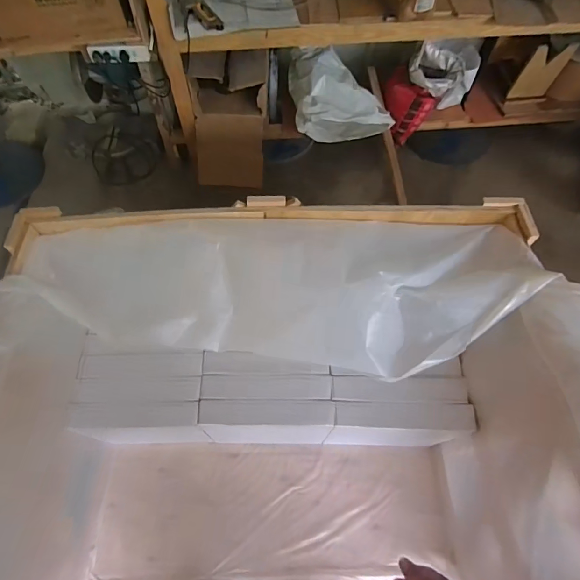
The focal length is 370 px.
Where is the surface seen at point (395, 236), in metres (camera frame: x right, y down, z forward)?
(0.226, -0.120, 0.842)

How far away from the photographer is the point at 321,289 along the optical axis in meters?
0.859

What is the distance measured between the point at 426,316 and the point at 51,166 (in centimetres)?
192.1

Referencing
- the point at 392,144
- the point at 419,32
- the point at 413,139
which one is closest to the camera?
the point at 419,32

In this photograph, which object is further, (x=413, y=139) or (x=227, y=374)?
(x=413, y=139)

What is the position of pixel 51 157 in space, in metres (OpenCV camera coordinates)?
(-1.218, -0.675, 1.774)

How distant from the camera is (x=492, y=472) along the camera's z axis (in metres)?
0.850

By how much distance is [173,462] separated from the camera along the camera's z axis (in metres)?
1.113

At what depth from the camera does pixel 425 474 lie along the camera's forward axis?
1.146 metres

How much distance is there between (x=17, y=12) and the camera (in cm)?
108.7

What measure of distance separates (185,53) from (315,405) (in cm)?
121.6

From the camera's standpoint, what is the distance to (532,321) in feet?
2.251

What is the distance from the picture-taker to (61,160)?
1757mm

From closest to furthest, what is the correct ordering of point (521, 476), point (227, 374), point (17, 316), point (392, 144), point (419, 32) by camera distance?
1. point (17, 316)
2. point (521, 476)
3. point (227, 374)
4. point (419, 32)
5. point (392, 144)

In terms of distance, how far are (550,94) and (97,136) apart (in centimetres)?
211.5

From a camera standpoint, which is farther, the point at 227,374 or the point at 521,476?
the point at 227,374

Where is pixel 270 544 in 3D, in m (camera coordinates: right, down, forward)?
(-0.061, 0.708, 1.060)

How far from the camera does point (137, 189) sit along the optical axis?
180.4 cm

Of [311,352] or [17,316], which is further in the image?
[311,352]

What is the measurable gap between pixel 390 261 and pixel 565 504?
0.506 meters

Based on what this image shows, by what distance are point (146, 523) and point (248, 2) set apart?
5.611 ft

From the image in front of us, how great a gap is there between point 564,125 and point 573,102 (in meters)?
0.125

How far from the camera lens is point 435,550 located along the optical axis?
1.078 meters
